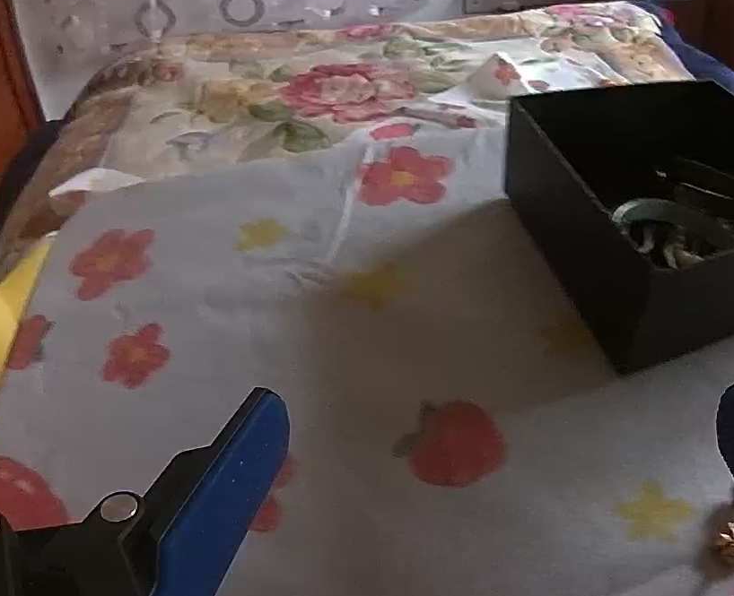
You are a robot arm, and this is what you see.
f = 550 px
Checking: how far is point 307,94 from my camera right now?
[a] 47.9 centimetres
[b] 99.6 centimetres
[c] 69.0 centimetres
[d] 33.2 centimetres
[b]

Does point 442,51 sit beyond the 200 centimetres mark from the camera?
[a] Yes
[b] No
[b]

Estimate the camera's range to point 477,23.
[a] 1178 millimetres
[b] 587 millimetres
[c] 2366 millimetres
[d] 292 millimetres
[a]

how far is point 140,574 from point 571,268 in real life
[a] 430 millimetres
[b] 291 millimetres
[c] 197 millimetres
[c]

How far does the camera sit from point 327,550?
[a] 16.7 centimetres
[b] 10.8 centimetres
[a]

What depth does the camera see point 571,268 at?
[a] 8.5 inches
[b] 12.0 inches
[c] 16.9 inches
[a]

